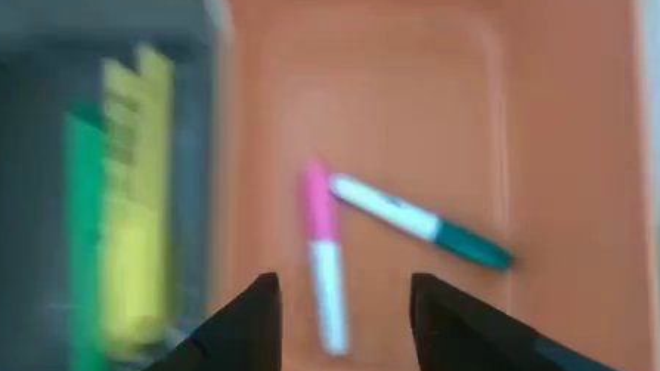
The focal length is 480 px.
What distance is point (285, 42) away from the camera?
9.35 inches

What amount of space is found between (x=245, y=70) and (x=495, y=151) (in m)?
0.12

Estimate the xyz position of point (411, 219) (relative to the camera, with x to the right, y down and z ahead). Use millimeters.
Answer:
(37, 16, 223)

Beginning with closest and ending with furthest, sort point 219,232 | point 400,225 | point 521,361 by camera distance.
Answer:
point 521,361 → point 219,232 → point 400,225

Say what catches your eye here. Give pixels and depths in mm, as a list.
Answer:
- teal cap (473,244): 219 mm

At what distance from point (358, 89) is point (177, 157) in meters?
0.09

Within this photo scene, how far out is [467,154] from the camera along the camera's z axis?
0.23 metres

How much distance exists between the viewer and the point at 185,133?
0.759ft

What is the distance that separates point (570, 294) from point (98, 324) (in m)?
0.20

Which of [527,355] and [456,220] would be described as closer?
[527,355]

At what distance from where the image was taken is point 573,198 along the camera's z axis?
189 mm

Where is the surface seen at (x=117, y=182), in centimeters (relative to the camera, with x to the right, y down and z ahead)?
(-9.9, -0.1, 21.6)

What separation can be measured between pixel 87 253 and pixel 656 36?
28.9 cm

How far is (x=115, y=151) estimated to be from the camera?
0.22 m

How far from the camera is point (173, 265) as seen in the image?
218mm

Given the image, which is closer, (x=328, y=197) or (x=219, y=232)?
(x=219, y=232)

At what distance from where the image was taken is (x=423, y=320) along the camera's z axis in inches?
3.76

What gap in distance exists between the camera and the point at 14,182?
0.744 feet
